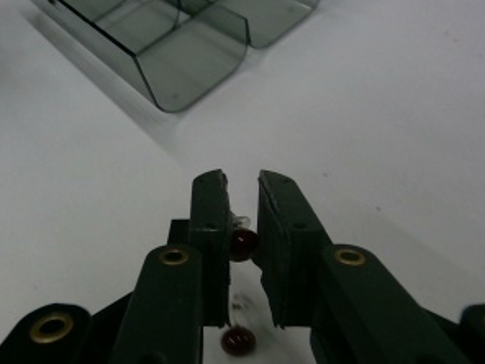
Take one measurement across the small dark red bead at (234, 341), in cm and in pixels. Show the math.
Actual size ~ 1.1 cm
Edges: (222, 341), (254, 341)
Size in pixels = 254 - 222 = 32 px
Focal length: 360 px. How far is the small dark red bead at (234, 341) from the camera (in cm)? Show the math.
Depth = focal length * actual size / size in pixels = 360 * 1.1 / 32 = 12.4 cm
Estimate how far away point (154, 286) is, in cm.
6.2
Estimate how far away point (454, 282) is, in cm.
11.6
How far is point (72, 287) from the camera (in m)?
0.143
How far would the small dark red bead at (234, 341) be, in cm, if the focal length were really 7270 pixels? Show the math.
Depth = focal length * actual size / size in pixels = 7270 * 1.1 / 32 = 249.9 cm
